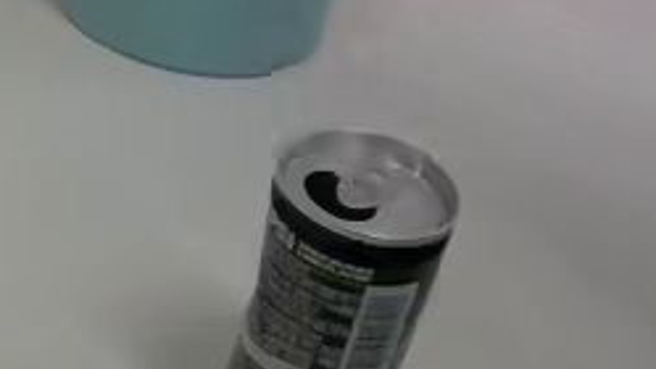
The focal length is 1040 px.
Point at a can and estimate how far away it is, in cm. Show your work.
Position in the image: (349, 254)
Endpoints: (255, 291), (411, 330)
Size in the image = √((411 − 255)² + (330 − 291)²) = 161 px
Physical size ≈ 4.5 cm
Distance = focal length × physical size / size in the image = 1040 × 4.5 / 161 = 29.1 cm
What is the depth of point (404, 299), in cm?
28.1
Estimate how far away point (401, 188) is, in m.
0.289
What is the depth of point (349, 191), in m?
0.288
